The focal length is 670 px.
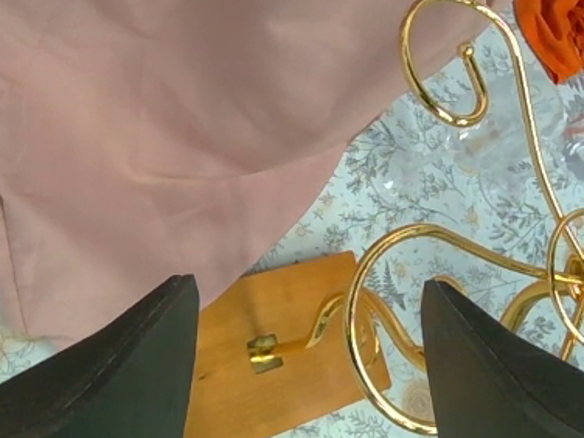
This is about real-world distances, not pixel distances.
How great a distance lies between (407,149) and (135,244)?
31.6 centimetres

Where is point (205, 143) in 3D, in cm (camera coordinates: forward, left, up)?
(45.6, 5.8, 5.1)

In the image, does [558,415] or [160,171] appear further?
[160,171]

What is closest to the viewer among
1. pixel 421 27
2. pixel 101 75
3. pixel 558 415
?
pixel 558 415

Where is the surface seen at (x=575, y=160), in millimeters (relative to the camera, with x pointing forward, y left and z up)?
(774, -337, 69)

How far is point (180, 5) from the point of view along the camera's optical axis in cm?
35.9

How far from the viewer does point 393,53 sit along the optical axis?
13.53 inches

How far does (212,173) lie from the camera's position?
48.2 centimetres

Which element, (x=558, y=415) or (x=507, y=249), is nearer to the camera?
(x=558, y=415)

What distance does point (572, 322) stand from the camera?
251 millimetres

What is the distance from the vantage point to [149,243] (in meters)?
0.458

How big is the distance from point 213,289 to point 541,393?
16.50 inches

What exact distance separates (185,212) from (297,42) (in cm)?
18.7

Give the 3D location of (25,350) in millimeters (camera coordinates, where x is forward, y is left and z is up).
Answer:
(444, 173, -86)

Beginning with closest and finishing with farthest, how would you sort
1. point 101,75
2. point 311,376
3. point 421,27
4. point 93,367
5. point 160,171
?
point 93,367 → point 421,27 → point 101,75 → point 160,171 → point 311,376

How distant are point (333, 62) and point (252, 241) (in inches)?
7.85

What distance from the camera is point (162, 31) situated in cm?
38.4

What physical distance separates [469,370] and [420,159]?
58.0cm

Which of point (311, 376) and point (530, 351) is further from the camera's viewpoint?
point (311, 376)

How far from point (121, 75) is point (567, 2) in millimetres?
624

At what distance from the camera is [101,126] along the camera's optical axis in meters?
0.440

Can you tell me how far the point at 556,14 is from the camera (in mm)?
806

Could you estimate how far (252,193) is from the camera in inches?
20.32
